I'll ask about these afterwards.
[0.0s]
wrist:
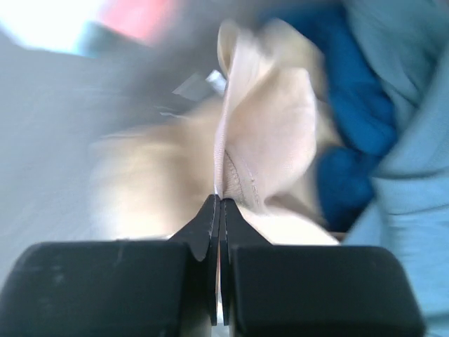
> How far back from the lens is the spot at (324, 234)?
201mm
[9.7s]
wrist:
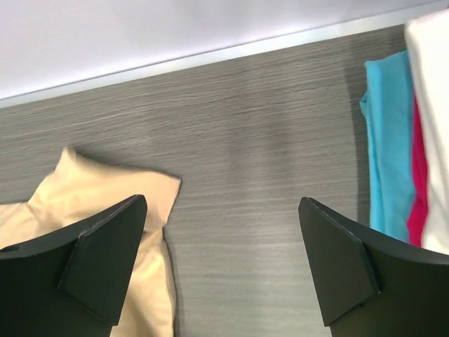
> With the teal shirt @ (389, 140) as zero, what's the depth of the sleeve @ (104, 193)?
119mm
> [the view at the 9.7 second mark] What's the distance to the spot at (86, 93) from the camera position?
346mm
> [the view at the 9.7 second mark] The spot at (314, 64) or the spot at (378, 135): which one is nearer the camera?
the spot at (378, 135)
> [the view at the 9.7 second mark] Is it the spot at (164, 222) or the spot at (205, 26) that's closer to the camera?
the spot at (205, 26)
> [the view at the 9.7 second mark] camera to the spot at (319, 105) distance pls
269mm
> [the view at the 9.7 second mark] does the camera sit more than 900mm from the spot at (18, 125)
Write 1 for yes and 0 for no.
0
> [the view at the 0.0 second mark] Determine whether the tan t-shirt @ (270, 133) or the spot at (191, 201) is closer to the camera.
the tan t-shirt @ (270, 133)
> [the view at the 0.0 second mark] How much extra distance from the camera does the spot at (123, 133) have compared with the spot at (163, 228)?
95mm
